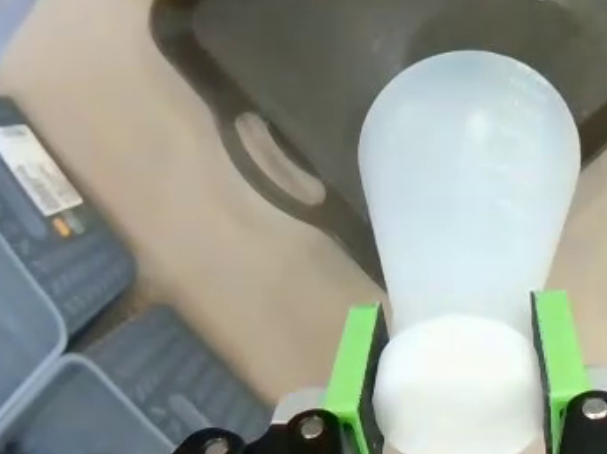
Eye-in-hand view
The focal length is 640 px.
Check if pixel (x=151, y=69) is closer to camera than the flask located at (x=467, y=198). No.
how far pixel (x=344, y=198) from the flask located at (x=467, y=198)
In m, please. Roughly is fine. 0.29 meters.
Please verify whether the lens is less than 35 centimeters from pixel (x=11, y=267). No.
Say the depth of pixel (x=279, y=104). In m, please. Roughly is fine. 0.45 meters.
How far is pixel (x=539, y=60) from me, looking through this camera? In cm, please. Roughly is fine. 40 centimeters.
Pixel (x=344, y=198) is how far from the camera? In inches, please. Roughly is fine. 18 inches.
